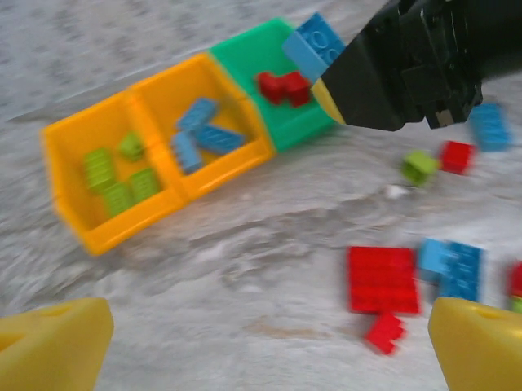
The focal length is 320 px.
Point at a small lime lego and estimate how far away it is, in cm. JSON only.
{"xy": [419, 167], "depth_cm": 35.1}
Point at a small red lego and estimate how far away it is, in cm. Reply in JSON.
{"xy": [387, 330], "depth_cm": 27.4}
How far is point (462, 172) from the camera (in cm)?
36.7
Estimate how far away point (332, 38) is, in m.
0.224
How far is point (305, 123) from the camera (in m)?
0.394
